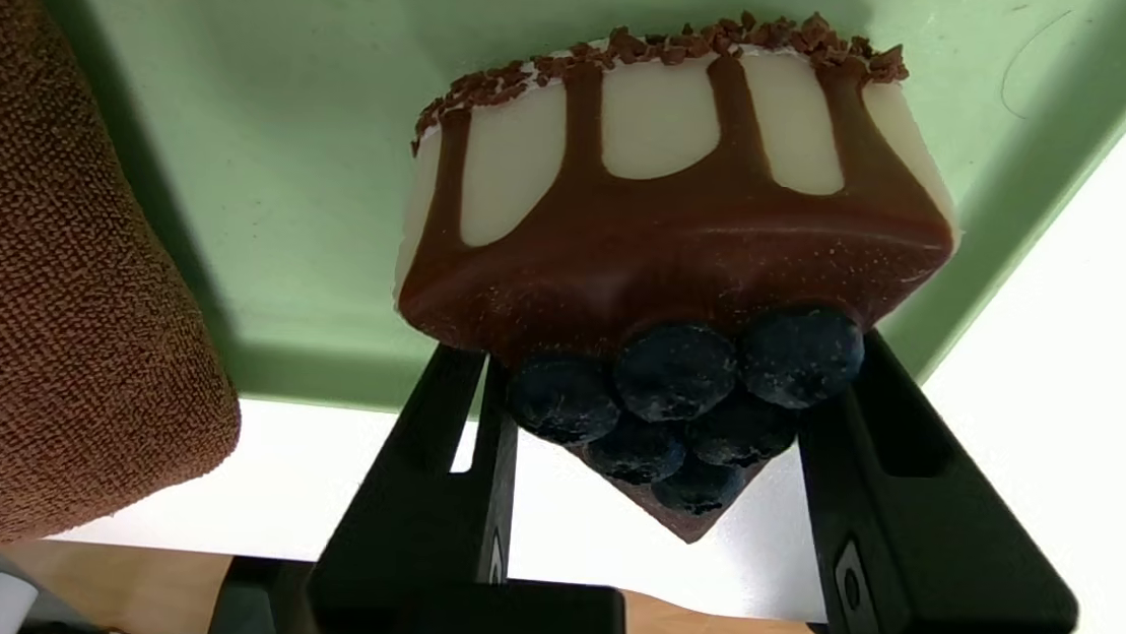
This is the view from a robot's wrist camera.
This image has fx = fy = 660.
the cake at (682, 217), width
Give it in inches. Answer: 2.8 inches
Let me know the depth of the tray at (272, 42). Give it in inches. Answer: 4.4 inches
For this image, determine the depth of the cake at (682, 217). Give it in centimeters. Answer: 8.6 centimeters
